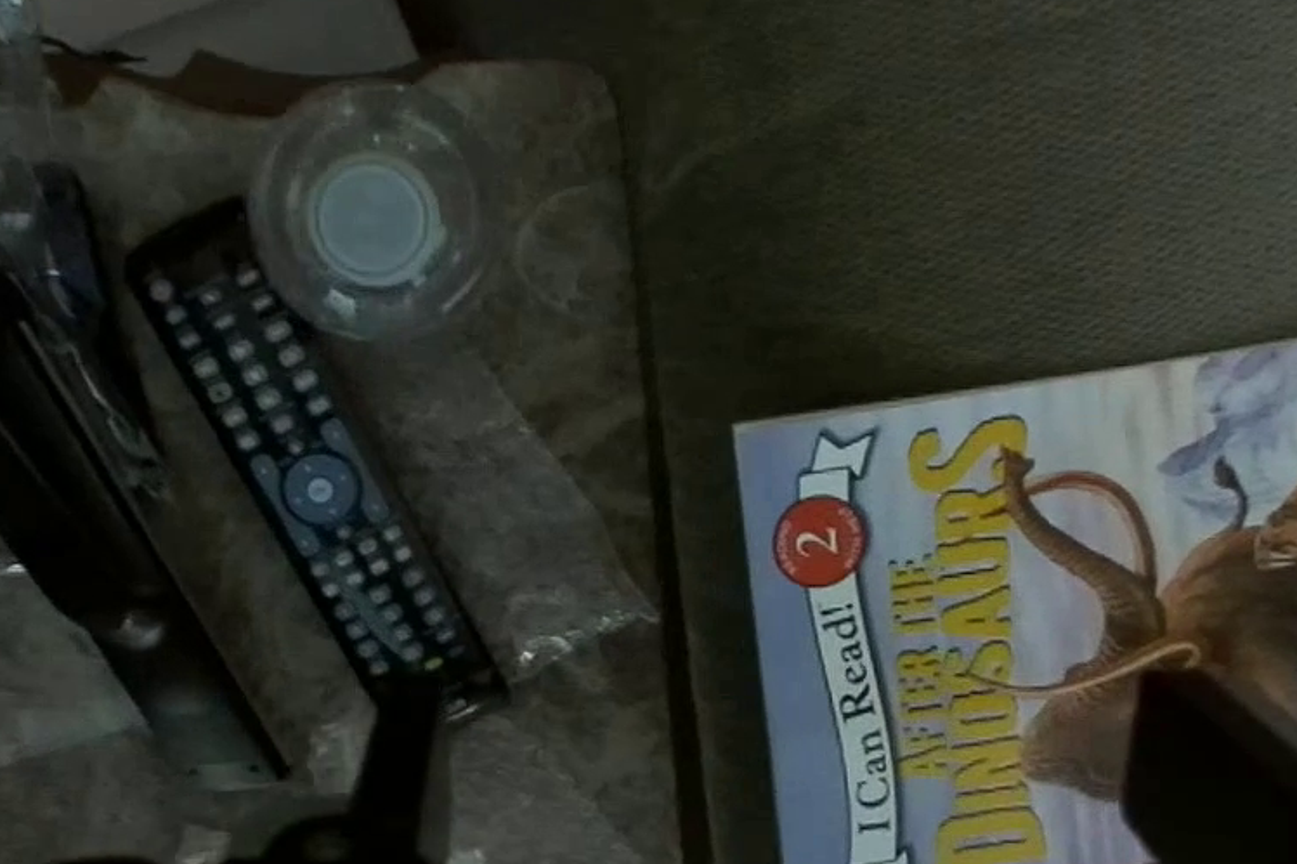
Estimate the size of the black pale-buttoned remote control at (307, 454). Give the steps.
Real size ≈ 20.2 cm
Endpoints: (174, 226), (460, 715)
Size in the image = √((460 − 174)² + (715 − 226)²) = 566 px
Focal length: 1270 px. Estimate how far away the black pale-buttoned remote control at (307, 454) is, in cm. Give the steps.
Distance from the camera = focal length × real size / size in the image = 1270 × 20.2 / 566 = 45.3 cm
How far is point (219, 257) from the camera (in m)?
0.43
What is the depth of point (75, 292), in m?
0.43
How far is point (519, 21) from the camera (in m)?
0.93
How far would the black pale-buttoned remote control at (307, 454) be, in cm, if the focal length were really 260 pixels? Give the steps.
Distance from the camera = focal length × real size / size in the image = 260 × 20.2 / 566 = 9.3 cm
